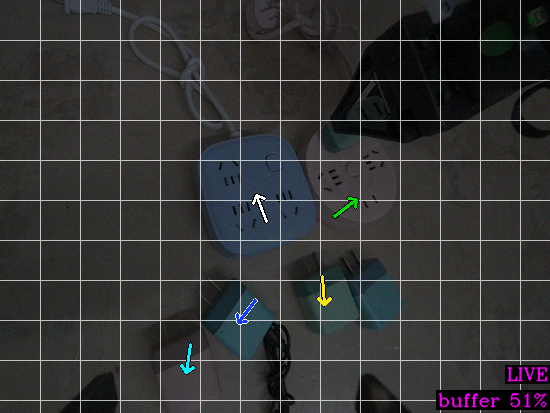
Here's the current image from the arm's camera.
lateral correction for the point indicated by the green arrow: right
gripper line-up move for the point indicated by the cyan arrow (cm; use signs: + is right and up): -3.4, -11.2
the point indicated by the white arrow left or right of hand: right
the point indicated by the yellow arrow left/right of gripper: right
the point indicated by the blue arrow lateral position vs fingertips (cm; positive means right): +0.3
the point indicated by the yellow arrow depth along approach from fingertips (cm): 11.8
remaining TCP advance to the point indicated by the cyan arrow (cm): 7.0
